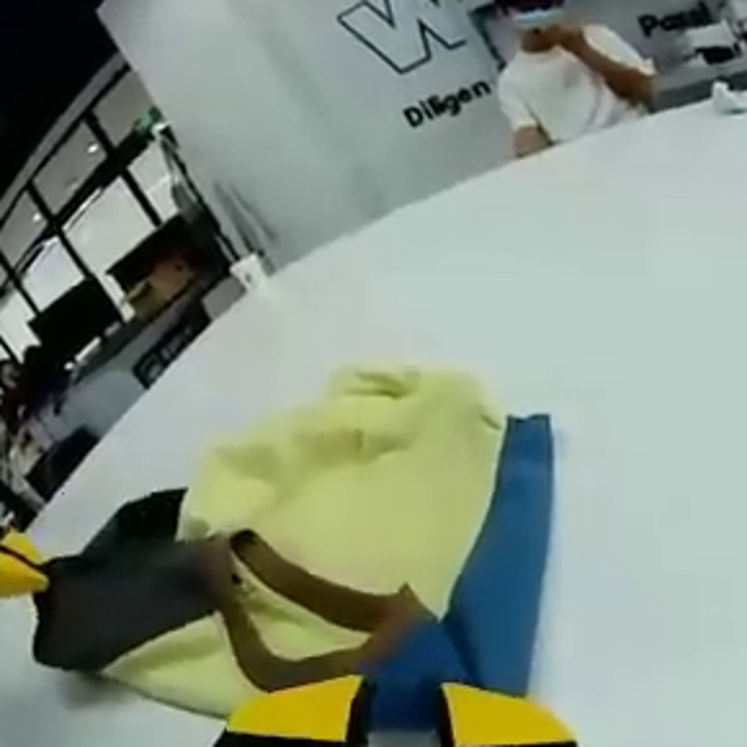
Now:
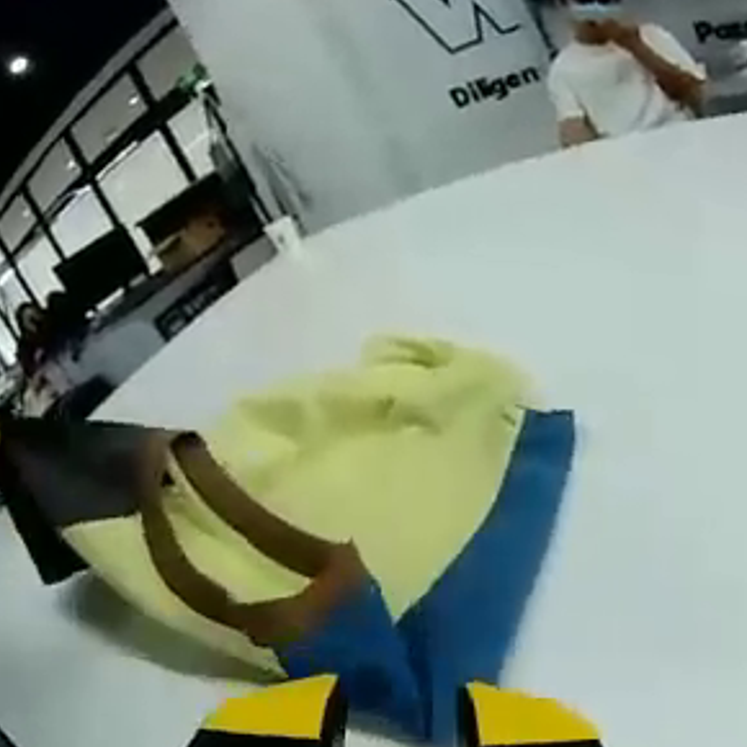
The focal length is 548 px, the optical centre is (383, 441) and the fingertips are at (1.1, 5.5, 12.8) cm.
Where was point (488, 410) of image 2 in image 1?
[458, 431]
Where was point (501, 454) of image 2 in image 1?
[487, 463]
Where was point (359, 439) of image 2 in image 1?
[338, 470]
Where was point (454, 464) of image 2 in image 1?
[438, 481]
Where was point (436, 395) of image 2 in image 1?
[402, 423]
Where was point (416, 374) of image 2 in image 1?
[381, 405]
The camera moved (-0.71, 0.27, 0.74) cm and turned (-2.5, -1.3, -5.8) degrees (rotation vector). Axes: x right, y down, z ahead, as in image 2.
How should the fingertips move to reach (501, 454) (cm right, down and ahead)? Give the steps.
Same point in image 1: (487, 463)
Lens distortion: small
Without the rotation = (487, 463) rotated by (2.5, 1.3, 5.8) degrees = (498, 450)
Parallax in y = 450 - 454 = -4 px, too small to triangulate
Depth by eye ~ 28.3 cm
Right of the camera = (x - centre x) * depth / focal length = (501 - 383) * 28.3 / 548 = 6.1 cm
Down from the camera = (y - centre y) * depth / focal length = (454 - 441) * 28.3 / 548 = 0.7 cm
Offset = (right, down, depth) - fingertips = (6.1, 0.7, 28.3) - (1.1, 5.5, 12.8) = (5.0, -4.8, 15.5) cm
Between the fingers? no
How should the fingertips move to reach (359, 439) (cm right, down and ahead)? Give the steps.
Same point in image 1: (338, 470)
Lens distortion: small
Without the rotation = (338, 470) rotated by (2.5, 1.3, 5.8) degrees = (349, 442)
Parallax in x = 349 - 359 = -10 px
Pixels from centre = 349 - 383 = -34 px
Depth = (focal length * move right - pixels from centre * move ahead) / parallax = (548 * (-0.71) - (-34) * 0.74) / (-10) = (-389.08 - (-25.16)) / (-10) = -363.92 / (-10) = 36.4 cm
Right of the camera = (x - centre x) * depth / focal length = (359 - 383) * 36.4 / 548 = -1.6 cm
Down from the camera = (y - centre y) * depth / focal length = (439 - 441) * 36.4 / 548 = -0.1 cm
Offset = (right, down, depth) - fingertips = (-1.6, -0.1, 36.4) - (1.1, 5.5, 12.8) = (-2.7, -5.6, 23.6) cm
Between the fingers? no
